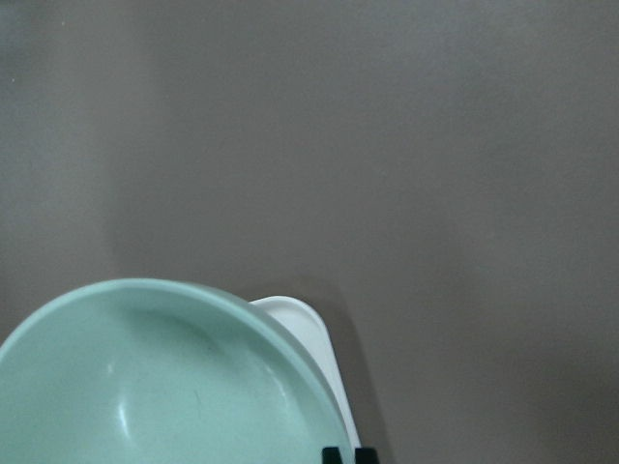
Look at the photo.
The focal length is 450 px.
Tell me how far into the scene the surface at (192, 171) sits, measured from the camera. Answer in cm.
34.0 cm.
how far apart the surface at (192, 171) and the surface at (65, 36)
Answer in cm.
16.8 cm.
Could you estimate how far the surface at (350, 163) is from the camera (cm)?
30.3 cm.
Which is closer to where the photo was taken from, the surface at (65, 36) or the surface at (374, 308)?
The surface at (374, 308).
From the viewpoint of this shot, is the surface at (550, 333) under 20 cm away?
Nope.
